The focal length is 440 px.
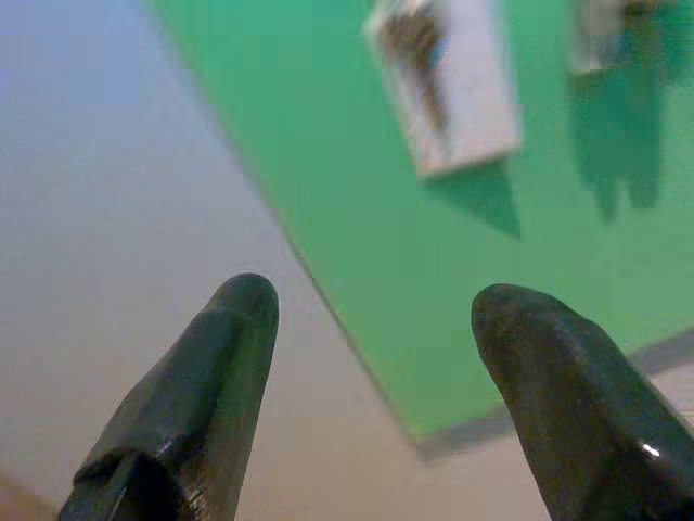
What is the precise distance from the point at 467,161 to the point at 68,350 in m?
0.258

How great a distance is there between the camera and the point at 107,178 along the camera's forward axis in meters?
0.218

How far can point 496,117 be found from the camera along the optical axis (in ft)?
0.636

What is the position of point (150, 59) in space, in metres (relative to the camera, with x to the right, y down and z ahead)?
(-0.087, -0.086, 0.192)

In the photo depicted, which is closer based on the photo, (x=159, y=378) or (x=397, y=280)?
(x=159, y=378)

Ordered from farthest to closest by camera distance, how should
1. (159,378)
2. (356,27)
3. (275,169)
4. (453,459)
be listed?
(453,459), (275,169), (356,27), (159,378)

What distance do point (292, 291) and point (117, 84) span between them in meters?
0.135

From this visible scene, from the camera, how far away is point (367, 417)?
12.65 inches

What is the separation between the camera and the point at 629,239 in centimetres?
24.7

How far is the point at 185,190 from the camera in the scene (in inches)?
8.82

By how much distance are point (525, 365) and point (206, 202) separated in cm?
18.8

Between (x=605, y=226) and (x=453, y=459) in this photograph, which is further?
(x=453, y=459)

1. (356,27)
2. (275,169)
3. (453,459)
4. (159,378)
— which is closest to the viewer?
(159,378)

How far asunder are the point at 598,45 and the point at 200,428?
0.723 ft

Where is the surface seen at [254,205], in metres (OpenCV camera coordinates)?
(-0.050, -0.027, 0.231)

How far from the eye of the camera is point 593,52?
196 millimetres

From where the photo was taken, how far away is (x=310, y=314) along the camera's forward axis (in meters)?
0.268

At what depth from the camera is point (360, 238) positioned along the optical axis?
0.235 metres

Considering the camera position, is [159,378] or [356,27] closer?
[159,378]

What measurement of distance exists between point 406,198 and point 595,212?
4.11 inches

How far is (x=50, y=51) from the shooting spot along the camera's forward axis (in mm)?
187

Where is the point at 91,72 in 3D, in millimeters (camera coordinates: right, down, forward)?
(-113, -81, 193)

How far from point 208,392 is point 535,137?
0.201 meters
